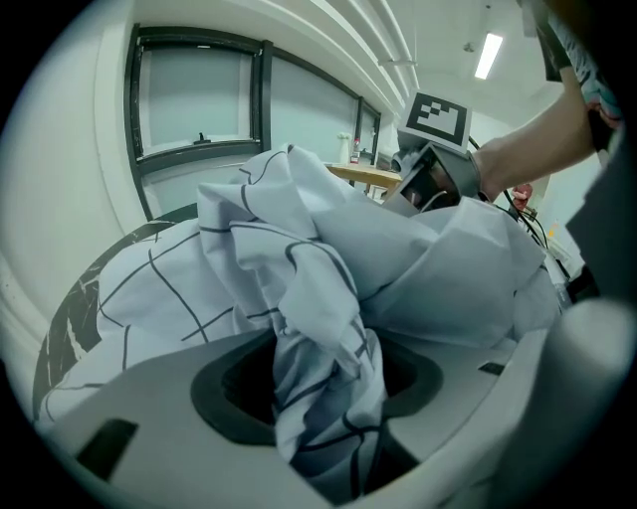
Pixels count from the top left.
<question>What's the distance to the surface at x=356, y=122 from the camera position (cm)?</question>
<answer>Its depth is about 182.5 cm.</answer>
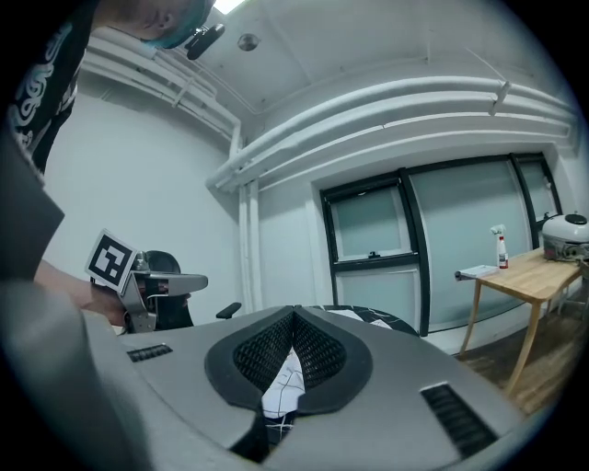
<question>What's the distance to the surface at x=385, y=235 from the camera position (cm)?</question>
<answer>Its depth is about 124.5 cm.</answer>
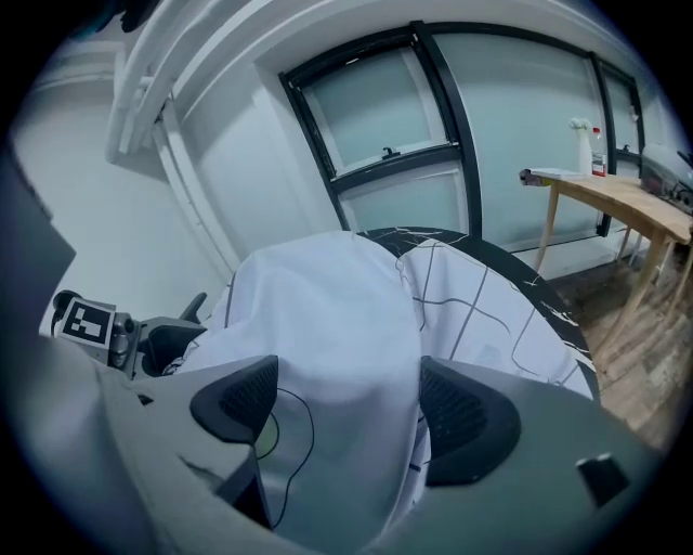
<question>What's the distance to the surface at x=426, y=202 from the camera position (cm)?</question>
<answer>Its depth is about 98.0 cm.</answer>
